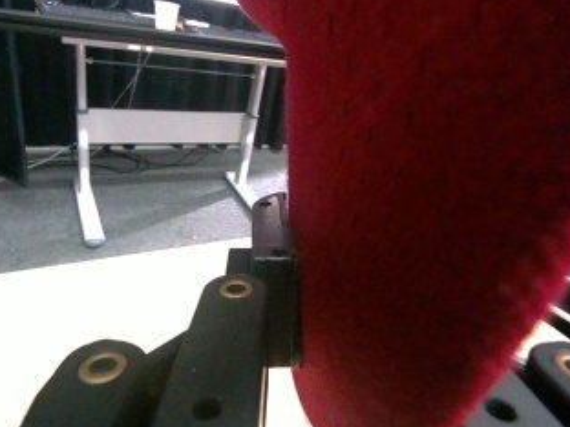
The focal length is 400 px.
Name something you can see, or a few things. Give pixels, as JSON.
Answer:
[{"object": "red fabric", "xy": [461, 203]}]

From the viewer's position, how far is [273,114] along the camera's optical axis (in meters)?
2.38

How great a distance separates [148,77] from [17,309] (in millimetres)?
1639

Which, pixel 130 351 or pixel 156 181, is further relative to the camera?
pixel 156 181

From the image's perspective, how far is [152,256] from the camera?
52.1 centimetres

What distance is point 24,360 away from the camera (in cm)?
35.1

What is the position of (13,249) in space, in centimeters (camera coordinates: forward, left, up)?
(129.8, 93.1, -12.2)

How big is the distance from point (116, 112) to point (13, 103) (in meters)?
0.38

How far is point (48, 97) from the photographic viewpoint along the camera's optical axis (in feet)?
5.84

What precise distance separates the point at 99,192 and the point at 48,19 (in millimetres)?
833

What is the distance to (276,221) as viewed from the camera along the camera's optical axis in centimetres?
10.2

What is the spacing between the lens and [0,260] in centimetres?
124.2

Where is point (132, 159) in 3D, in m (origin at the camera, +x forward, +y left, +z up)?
(2.083, 0.821, 0.290)

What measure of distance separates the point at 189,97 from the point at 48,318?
5.705ft

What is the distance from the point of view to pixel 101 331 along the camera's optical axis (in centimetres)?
40.0

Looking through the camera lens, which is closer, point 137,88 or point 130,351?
point 130,351

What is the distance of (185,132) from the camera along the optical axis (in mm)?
1796

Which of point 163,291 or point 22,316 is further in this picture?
point 163,291
